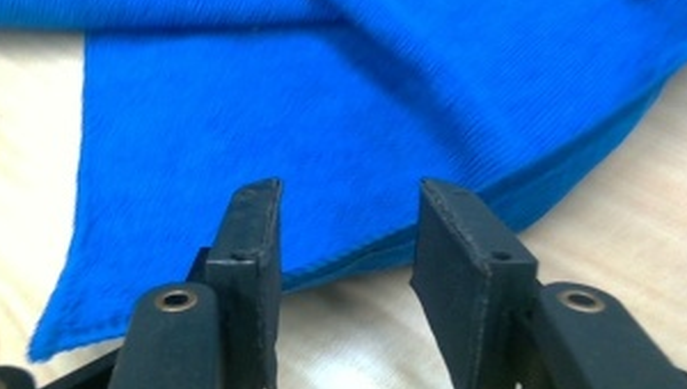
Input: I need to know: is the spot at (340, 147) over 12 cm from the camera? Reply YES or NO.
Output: YES
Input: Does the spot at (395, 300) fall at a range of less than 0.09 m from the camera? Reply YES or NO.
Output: NO
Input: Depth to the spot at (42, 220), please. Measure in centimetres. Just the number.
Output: 16
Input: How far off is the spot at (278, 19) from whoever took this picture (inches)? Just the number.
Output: 8
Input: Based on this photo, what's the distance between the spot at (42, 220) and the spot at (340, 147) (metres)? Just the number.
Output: 0.10
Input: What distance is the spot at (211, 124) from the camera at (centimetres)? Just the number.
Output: 18
